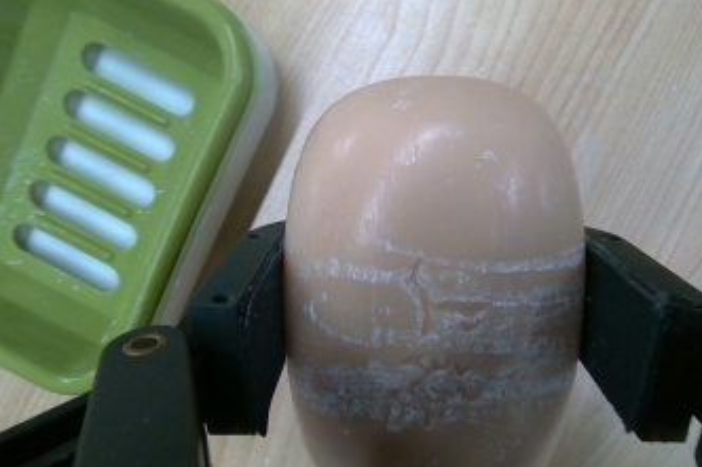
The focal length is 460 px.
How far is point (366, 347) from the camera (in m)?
0.07
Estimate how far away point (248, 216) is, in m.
0.17
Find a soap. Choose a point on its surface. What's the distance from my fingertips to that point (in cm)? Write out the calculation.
Where the fingertips would meet: at (421, 257), depth ≈ 11.2 cm
Soap: at (434, 233), depth ≈ 6.4 cm
Forward = object depth − fingertip depth = 6.4 − 11.2 = -4.8 cm
Right of the fingertips ≈ -0.2 cm
Down from the fingertips ≈ -0.4 cm
Distance = √(forward² + right² + down²) = √((-4.8)² + (-0.2)² + (-0.4)²) = 4.8 cm
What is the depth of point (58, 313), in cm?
15.4
